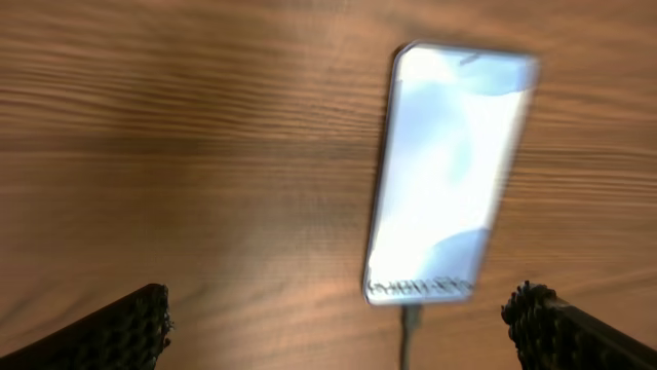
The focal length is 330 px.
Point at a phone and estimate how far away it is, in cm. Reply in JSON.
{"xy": [462, 87], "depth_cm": 17.2}
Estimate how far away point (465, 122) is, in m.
0.180
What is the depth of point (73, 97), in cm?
15.5
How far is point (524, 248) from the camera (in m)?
0.231
